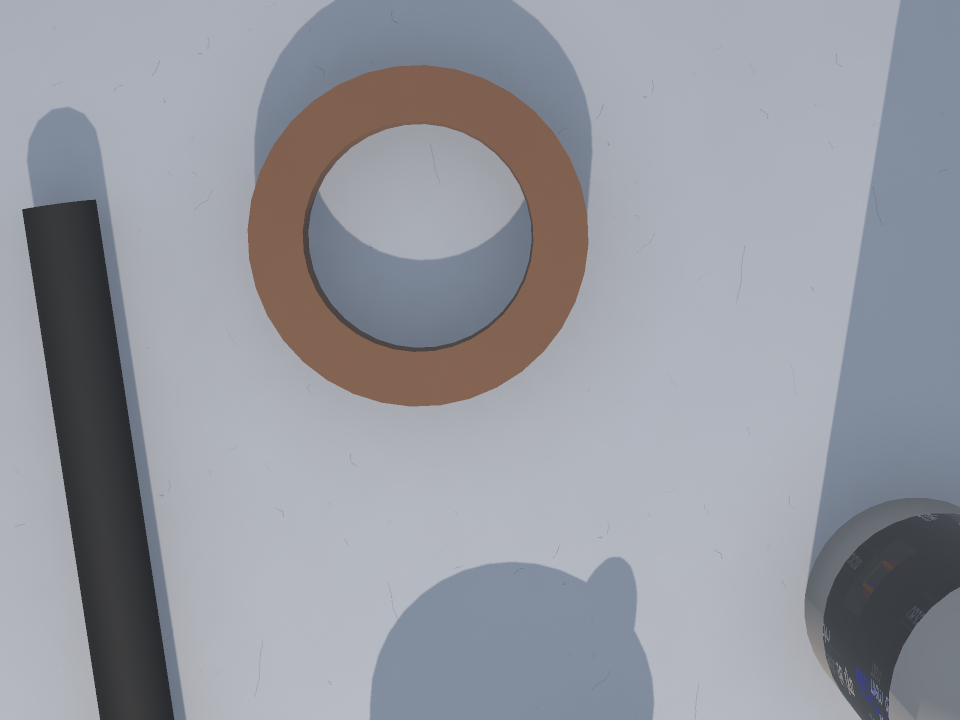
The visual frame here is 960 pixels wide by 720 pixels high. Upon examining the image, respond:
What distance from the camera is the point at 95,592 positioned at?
2.317ft

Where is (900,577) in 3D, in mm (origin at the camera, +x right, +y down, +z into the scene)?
(124, 64, 625)

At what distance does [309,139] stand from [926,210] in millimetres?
210

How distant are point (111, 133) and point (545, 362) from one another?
6.56 inches

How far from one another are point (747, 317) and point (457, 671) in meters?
0.16

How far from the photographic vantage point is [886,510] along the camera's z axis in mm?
714

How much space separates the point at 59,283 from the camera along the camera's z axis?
69.8 centimetres

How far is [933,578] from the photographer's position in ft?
1.97

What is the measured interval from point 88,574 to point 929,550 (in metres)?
0.28

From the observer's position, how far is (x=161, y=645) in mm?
717

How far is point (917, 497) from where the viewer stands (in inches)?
28.69

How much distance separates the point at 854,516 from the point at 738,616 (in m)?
0.05

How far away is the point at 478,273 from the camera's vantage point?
2.374ft

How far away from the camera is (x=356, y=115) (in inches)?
27.41

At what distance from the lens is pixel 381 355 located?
701 mm

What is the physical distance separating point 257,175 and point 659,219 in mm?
137

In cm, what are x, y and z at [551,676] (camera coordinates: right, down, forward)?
(2.5, 10.9, 73.3)

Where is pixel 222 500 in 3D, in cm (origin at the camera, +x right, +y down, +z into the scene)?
(-8.8, 4.8, 72.9)
